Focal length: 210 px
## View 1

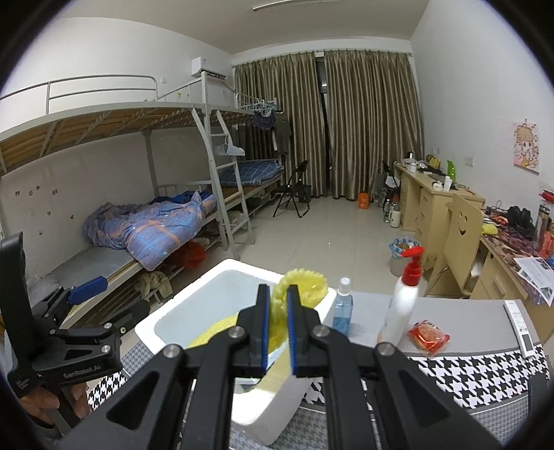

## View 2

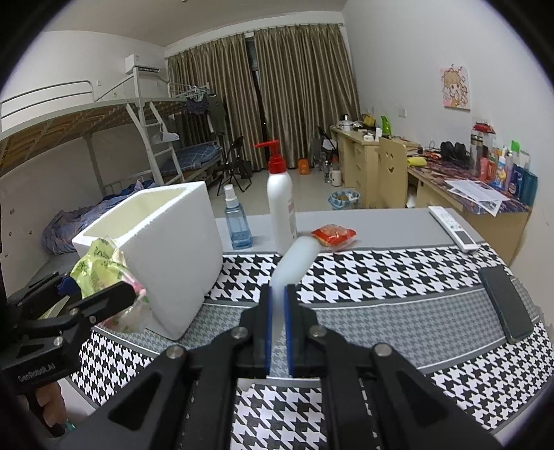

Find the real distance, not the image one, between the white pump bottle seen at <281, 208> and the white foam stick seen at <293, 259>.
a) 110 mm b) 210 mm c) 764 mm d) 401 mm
b

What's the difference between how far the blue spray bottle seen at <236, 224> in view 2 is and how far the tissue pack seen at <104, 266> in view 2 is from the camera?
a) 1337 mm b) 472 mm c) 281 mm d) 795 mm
c

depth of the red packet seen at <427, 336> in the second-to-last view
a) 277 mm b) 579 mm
a

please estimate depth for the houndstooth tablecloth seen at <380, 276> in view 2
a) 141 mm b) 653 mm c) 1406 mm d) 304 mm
d

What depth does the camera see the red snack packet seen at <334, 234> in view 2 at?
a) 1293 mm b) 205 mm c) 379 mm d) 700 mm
c

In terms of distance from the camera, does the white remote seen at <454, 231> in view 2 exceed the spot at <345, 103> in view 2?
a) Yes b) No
b

